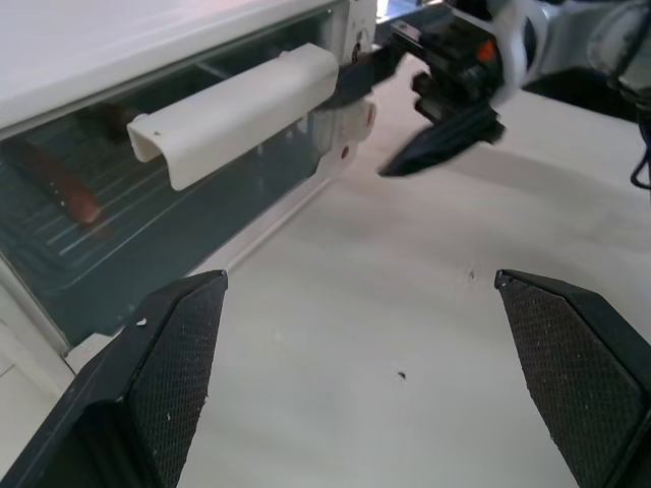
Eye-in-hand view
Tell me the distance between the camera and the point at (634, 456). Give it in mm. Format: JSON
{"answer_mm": 61}

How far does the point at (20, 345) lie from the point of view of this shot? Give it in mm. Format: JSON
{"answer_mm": 188}

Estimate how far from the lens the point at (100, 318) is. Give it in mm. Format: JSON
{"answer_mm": 231}

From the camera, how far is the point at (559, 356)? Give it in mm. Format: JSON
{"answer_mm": 77}

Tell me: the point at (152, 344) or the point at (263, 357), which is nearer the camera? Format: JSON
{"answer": "point at (152, 344)"}

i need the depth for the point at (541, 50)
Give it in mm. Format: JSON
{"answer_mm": 241}

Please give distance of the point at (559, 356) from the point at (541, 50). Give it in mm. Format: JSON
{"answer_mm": 233}

